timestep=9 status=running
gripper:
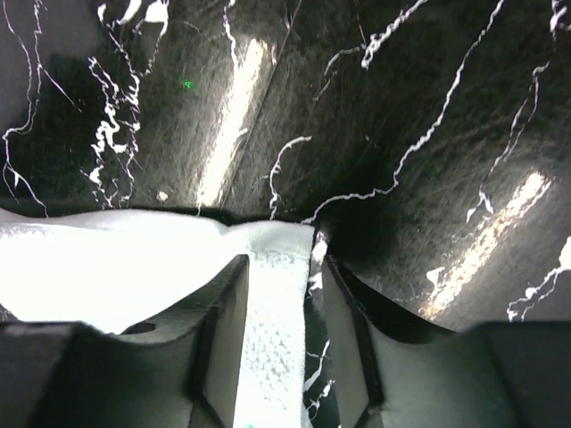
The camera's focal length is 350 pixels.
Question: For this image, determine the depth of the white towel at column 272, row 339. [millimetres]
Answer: The depth is 168 millimetres.

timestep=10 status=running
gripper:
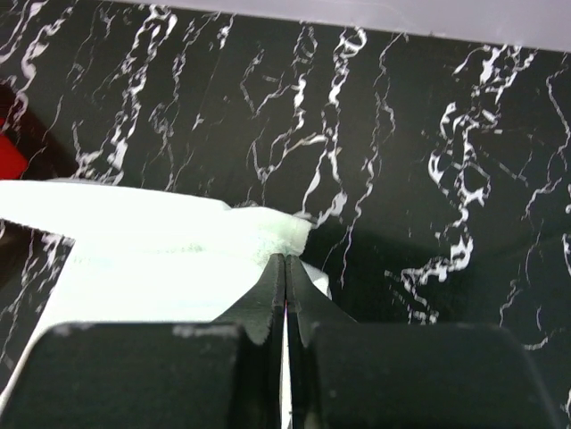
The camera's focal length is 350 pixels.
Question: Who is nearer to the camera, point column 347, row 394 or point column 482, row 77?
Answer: Looks like point column 347, row 394.

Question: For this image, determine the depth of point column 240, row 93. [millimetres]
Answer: It's about 343 millimetres away.

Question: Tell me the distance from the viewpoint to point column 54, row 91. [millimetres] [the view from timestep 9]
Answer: Close to 153 millimetres.

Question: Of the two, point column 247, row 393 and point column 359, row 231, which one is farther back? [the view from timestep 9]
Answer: My answer is point column 247, row 393.

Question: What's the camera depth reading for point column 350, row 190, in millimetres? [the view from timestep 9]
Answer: Somewhere near 136 millimetres.

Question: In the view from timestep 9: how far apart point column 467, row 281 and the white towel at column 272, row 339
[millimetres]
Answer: About 91 millimetres apart.

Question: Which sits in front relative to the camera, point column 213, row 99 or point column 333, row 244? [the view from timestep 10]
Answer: Point column 333, row 244 is nearer.

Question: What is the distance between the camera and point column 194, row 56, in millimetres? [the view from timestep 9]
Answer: Maybe 130 millimetres.

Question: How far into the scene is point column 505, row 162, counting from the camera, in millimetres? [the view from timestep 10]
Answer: The depth is 294 millimetres.

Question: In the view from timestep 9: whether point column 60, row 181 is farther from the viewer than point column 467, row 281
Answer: yes

